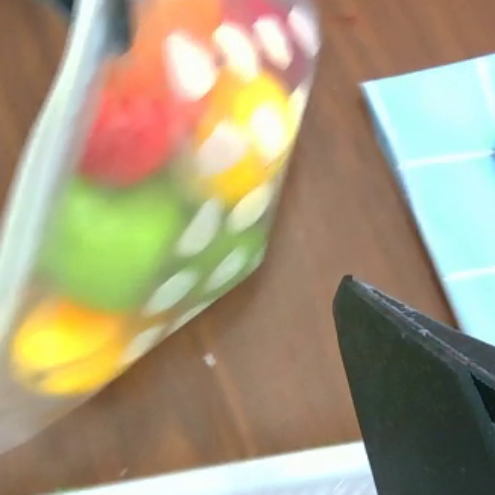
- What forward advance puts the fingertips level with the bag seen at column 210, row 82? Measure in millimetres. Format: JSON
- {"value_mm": 128}
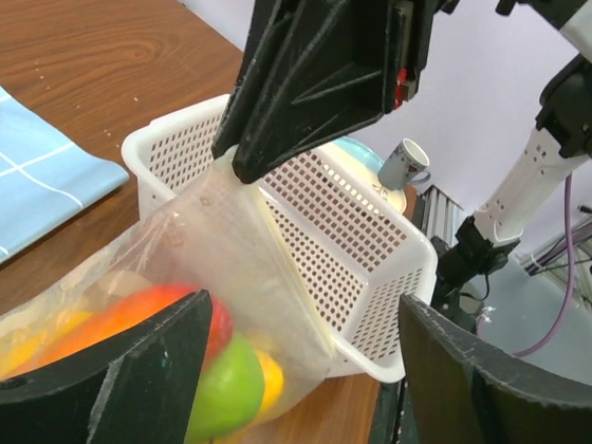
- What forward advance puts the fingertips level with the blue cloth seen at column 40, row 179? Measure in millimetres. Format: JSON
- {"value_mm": 238}
